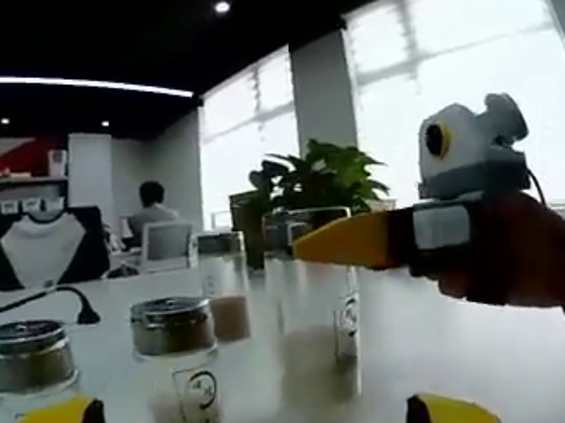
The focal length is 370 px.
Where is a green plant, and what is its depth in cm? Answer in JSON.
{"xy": [325, 176], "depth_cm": 93.2}
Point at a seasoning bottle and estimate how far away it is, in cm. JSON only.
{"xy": [171, 327], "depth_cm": 17.1}
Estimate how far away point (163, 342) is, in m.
0.170
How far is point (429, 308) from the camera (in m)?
0.473
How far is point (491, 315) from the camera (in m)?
0.391
